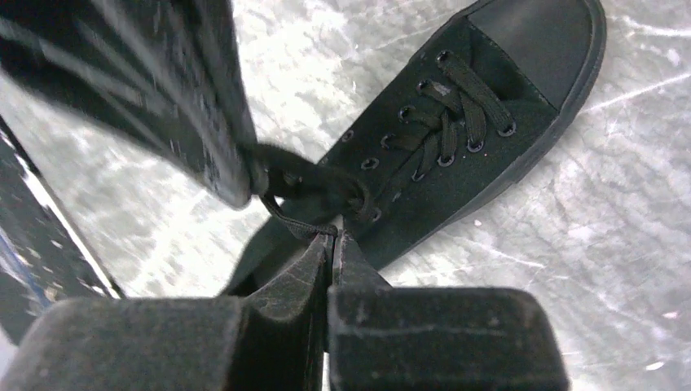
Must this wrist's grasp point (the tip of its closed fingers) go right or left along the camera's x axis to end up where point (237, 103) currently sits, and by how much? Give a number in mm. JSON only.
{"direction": "left", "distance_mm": 29}

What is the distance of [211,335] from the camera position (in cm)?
3.2

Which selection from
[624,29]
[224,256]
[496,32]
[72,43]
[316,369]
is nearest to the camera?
[316,369]

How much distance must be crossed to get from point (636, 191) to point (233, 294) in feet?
0.76

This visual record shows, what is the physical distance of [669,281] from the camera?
0.651ft

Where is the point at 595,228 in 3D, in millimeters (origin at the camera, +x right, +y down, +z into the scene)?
(142, 20, 205)

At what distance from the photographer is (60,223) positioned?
28.9 centimetres

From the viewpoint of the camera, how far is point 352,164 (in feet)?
0.59

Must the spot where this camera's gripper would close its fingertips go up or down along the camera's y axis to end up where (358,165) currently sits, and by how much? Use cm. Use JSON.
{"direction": "up", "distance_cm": 3.3}

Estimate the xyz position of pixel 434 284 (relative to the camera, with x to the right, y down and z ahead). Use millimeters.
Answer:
(53, 58, 227)

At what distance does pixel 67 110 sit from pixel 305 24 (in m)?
0.16

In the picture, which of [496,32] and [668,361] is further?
[668,361]

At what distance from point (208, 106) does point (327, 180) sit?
61 mm

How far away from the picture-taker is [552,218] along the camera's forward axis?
0.21 metres

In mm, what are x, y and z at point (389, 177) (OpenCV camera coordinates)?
(18, -7, 167)

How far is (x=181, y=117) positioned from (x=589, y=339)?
0.25 meters

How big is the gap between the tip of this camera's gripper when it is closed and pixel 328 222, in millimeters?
11

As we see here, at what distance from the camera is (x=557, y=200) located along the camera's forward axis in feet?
0.68

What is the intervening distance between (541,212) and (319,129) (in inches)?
5.81

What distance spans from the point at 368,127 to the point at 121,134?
11.2cm

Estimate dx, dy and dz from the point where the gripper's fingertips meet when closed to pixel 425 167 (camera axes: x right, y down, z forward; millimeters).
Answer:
(42, -32, 25)

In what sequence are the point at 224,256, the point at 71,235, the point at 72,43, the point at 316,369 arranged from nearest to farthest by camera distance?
the point at 316,369
the point at 72,43
the point at 224,256
the point at 71,235

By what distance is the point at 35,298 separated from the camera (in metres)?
0.30

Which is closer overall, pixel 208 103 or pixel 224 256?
pixel 208 103

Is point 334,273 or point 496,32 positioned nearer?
point 334,273

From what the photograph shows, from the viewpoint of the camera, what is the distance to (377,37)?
0.729 feet

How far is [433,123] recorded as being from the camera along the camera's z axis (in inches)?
6.72
